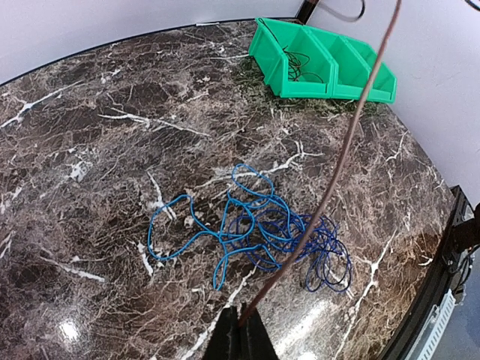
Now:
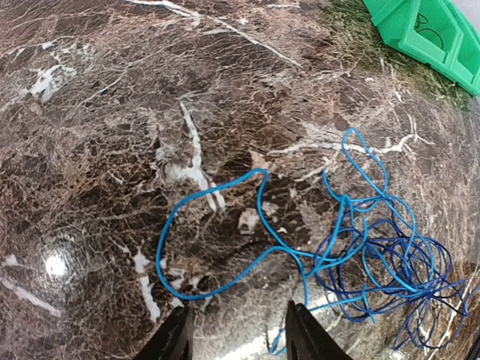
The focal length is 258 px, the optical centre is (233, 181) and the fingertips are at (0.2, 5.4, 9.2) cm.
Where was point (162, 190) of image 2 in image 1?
[146, 214]
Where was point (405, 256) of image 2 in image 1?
[288, 229]
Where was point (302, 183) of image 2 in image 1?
[215, 199]
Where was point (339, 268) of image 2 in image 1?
[246, 240]
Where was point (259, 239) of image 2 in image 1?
[195, 229]
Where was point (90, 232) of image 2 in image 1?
[115, 237]
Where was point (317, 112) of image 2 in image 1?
[221, 160]
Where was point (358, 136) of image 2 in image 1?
[250, 166]
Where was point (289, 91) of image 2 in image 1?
[203, 153]
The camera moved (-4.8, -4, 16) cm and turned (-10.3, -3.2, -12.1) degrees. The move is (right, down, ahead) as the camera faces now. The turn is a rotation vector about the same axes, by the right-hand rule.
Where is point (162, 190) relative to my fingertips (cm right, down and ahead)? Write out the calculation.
Same point in image 1: (146, 214)
Lens distortion: small
With the camera's turn undone = (146, 214) rotated by (10.3, 3.2, 12.1) degrees = (162, 150)
Disparity in y = 150 - 190 = -40 px
Pixels from centre = 150 - 181 = -31 px
Depth = (focal length * move down - pixels from centre * move ahead) / disparity = (258 * (-4) - (-31) * 16) / (-40) = (-1032 - (-496)) / (-40) = -536 / (-40) = 13.4 cm
Right of the camera = (x - centre x) * depth / focal length = (162 - 233) * 13.4 / 258 = -3.7 cm
Down from the camera = (y - centre y) * depth / focal length = (190 - 181) * 13.4 / 258 = 0.5 cm
From the fingertips = (right, down, depth) - fingertips = (-3.7, 0.5, 13.4) - (0.2, 5.4, 9.2) = (-3.9, -4.9, 4.2) cm
Would the fingertips close on that exact spot? no
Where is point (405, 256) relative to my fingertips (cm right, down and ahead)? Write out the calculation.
Same point in image 1: (288, 229)
Lens distortion: too large to triangulate
Depth by eye: about 15.5 cm
Right of the camera: about 12.6 cm
Down from the camera: about 5.6 cm
From the fingertips = (right, down, depth) - fingertips = (12.6, 5.6, 15.5) - (0.2, 5.4, 9.2) = (12.4, 0.2, 6.3) cm
Would the fingertips close on that exact spot? no
